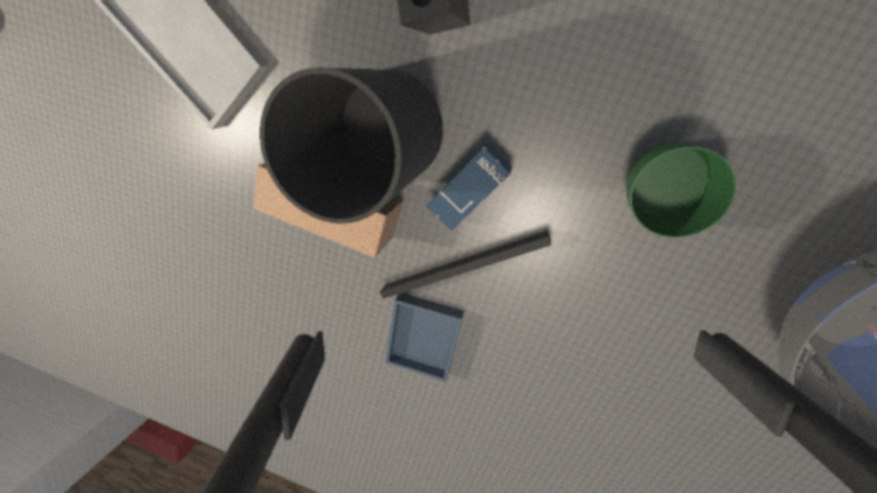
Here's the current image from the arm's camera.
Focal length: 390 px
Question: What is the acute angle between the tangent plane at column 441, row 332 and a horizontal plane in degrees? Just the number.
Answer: 0

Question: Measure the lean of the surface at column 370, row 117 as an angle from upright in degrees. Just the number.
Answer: 90

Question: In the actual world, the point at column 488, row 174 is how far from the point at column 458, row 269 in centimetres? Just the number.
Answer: 9.7

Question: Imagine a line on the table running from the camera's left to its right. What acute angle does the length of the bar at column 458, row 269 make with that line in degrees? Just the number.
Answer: 26

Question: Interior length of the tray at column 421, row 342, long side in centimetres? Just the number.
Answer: 7.8

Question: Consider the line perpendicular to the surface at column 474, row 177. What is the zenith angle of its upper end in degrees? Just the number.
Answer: 0

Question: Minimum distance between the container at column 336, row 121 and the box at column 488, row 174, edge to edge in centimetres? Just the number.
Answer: 2.2

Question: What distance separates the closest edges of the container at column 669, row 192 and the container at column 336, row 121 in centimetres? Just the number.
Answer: 15.0

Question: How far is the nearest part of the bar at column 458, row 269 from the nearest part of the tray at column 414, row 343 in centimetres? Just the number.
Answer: 0.5

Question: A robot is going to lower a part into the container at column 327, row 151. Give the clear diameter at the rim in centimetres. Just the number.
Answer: 8.9

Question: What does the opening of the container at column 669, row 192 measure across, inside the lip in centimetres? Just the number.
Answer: 6.4

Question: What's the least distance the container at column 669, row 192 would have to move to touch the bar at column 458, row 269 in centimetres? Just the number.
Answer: 6.6

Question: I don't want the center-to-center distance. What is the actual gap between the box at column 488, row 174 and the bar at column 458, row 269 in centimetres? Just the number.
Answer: 3.7

